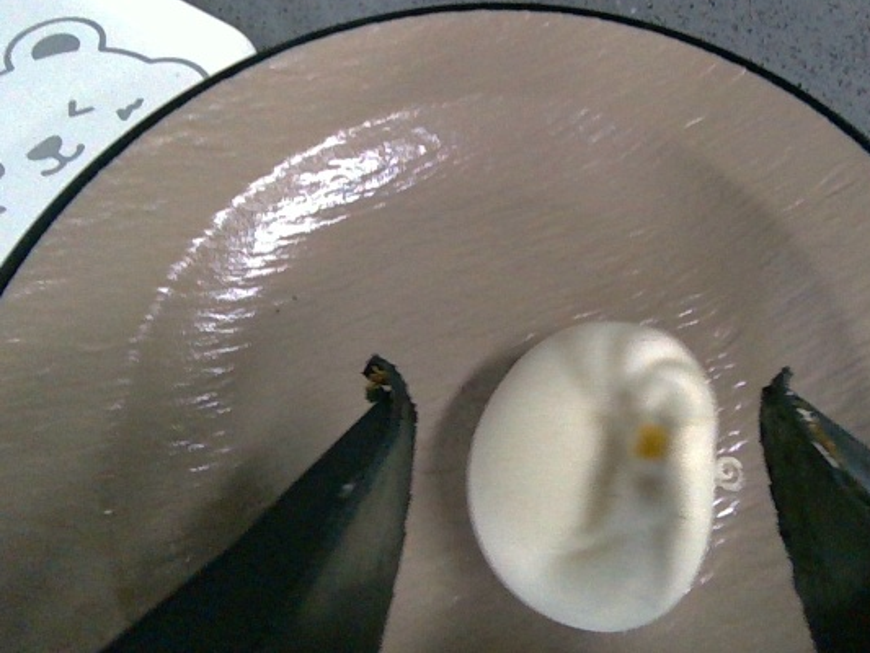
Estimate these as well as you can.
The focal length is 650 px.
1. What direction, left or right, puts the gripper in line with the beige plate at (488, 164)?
Pretty sure it's left.
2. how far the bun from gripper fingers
1.9 cm.
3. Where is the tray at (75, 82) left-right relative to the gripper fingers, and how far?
About 17.7 cm to the left.
